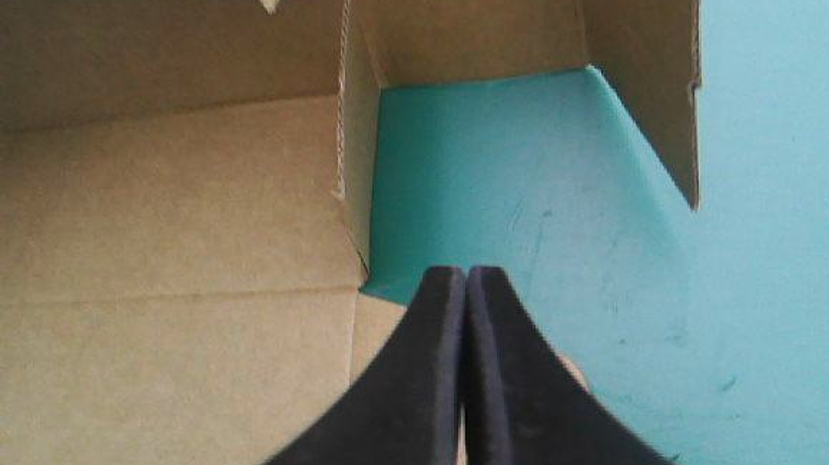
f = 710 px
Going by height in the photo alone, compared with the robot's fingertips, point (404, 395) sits lower.
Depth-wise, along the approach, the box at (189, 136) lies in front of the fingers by 22.1 centimeters.
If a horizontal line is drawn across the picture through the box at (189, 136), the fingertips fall below it.
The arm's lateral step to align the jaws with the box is 13.3 centimeters to the left.
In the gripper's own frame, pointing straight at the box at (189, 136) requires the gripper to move down.
